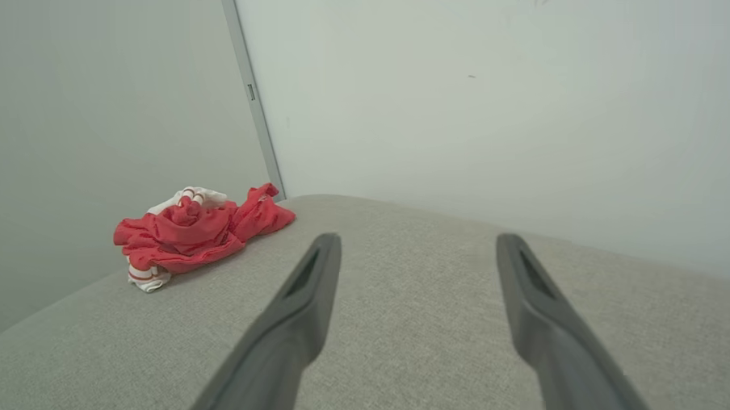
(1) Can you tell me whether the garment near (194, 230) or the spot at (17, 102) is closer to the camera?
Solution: garment near (194, 230)
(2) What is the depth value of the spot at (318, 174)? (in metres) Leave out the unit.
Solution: 0.986
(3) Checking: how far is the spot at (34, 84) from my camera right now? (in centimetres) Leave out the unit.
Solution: 75.8
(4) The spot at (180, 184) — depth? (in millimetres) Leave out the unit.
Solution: 944
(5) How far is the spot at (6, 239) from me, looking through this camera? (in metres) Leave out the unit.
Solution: 0.758
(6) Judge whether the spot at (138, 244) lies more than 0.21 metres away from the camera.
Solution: yes
